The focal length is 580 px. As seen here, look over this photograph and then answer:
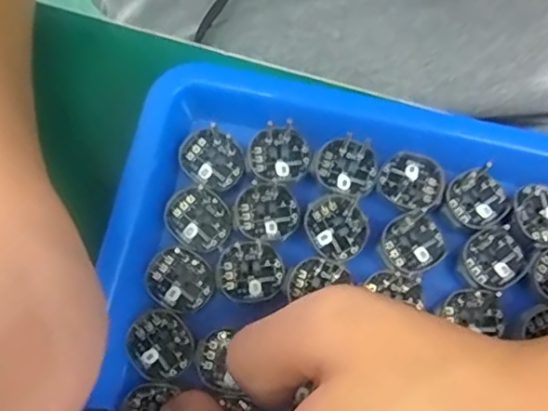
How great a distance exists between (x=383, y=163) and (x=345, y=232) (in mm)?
36

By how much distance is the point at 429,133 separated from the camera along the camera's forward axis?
0.832 ft

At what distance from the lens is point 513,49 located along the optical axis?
38.9 cm

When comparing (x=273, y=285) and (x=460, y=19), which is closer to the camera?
(x=273, y=285)

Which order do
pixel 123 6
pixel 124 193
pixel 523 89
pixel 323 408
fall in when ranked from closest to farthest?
pixel 323 408, pixel 124 193, pixel 523 89, pixel 123 6

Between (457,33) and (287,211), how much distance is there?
22.7 cm

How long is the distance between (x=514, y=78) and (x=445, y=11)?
0.219 ft

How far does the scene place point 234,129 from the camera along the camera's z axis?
25.4 centimetres

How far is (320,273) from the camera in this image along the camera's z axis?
0.238 m

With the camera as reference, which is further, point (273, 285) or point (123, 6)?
point (123, 6)

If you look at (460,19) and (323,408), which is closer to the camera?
(323,408)

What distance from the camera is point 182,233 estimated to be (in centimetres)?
24.2

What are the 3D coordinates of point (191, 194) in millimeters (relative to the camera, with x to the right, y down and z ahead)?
(-35, -5, 247)

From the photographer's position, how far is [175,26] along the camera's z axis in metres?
0.417

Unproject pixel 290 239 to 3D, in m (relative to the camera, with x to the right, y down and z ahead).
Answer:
(0.007, 0.014, 0.242)

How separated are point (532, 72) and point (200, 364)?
0.981ft

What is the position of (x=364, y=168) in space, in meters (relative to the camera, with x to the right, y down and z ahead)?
(0.039, -0.016, 0.251)

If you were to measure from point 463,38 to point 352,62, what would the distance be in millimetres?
77

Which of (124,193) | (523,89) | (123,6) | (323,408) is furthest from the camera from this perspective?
(123,6)

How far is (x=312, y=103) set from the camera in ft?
0.848

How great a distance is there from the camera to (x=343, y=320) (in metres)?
0.161

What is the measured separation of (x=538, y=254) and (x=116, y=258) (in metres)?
0.172

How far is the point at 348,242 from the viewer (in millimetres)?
242
